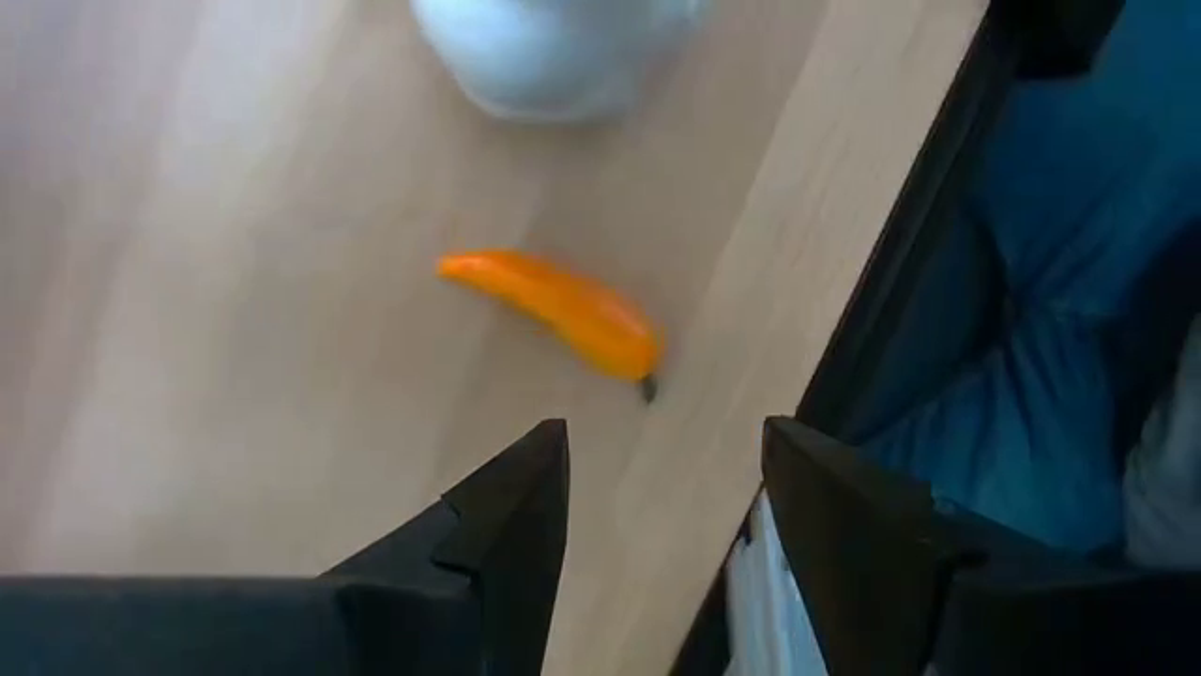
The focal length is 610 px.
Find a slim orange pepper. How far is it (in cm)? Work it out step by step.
Pixel: (590, 316)
Edges: (475, 252), (657, 361)
Apparent size = sqrt((657 - 475)^2 + (361 - 252)^2) = 212 px
Actual size: about 4.9 cm
Depth = focal length * actual size / apparent size = 610 * 4.9 / 212 = 14.1 cm
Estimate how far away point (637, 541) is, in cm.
17.1
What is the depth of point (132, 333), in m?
0.115
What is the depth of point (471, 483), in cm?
7.6
